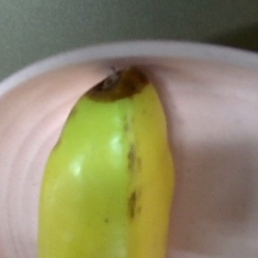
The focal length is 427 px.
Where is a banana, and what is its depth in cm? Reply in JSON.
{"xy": [105, 234], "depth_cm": 11.5}
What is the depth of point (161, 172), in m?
0.119
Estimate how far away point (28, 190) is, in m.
0.170
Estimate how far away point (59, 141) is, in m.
0.117
